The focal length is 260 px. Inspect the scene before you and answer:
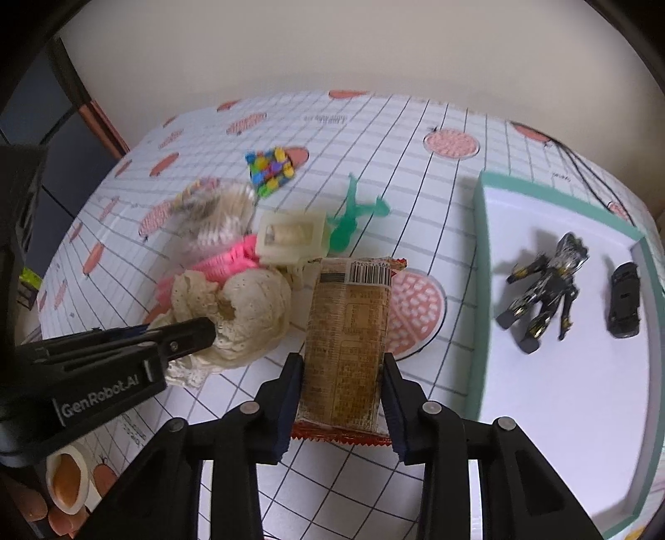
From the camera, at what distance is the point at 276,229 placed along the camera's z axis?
0.589 feet

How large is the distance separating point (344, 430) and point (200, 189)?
316 mm

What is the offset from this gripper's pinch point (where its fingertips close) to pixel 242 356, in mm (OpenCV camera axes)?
(-59, 3, 17)

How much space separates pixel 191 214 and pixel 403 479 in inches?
10.75

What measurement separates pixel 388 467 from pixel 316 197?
222mm

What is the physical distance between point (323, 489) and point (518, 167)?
1.134ft

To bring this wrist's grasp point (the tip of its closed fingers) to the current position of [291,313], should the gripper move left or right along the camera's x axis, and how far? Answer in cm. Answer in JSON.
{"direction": "left", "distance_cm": 3.3}

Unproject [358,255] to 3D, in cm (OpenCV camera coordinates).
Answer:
(1.6, -2.8, 18.9)

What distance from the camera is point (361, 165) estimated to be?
0.236m

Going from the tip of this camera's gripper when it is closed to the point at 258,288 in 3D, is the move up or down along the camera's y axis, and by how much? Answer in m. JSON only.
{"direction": "up", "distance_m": 0.039}

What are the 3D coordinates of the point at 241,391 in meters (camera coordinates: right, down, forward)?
(-0.067, 0.068, 0.160)

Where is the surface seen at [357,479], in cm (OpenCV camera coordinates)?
(1.2, 11.3, 12.4)

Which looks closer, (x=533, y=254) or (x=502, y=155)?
(x=533, y=254)

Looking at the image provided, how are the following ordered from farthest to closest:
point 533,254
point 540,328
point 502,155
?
point 502,155 > point 533,254 > point 540,328

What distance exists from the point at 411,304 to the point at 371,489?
0.123 metres

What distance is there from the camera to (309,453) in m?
0.136

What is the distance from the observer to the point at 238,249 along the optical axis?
0.599ft

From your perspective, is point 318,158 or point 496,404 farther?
point 318,158

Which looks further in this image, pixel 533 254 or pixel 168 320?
pixel 533 254

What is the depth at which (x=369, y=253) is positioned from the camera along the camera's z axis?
0.189 m

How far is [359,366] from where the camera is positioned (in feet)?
0.353

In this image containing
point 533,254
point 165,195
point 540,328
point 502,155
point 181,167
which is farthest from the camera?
point 181,167

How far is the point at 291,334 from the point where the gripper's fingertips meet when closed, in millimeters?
54

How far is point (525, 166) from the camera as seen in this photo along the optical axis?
0.205 meters

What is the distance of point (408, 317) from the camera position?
163 mm

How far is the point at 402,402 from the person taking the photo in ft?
0.275
